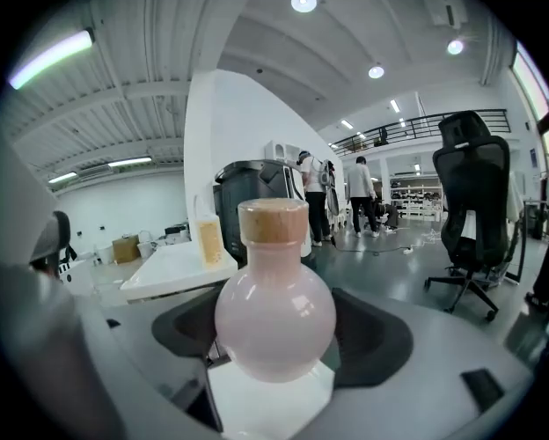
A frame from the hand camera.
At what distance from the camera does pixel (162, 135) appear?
About 7.0 feet.
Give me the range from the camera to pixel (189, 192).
About 3.4 feet.
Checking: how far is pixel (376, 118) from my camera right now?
About 12.5 feet.
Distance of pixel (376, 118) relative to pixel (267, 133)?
About 16.9 feet.
